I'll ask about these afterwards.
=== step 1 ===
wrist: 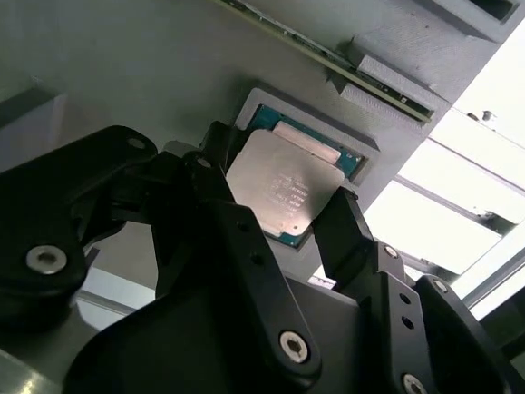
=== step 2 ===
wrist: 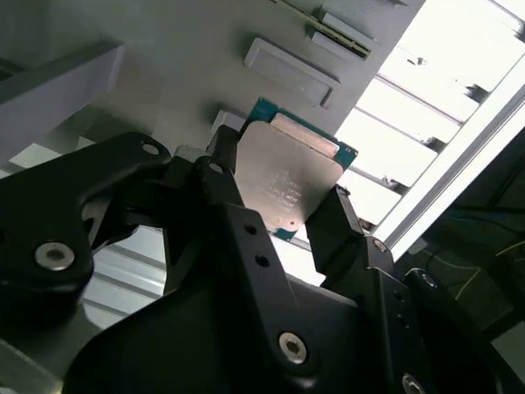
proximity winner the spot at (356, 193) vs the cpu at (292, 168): cpu at (292, 168)
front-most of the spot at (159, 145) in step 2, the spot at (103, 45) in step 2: spot at (159, 145) in step 2
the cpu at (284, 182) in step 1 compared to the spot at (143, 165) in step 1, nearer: spot at (143, 165) in step 1
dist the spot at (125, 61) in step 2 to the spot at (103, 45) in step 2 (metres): 0.016
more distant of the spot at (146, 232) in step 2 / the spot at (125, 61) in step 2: spot at (146, 232) in step 2
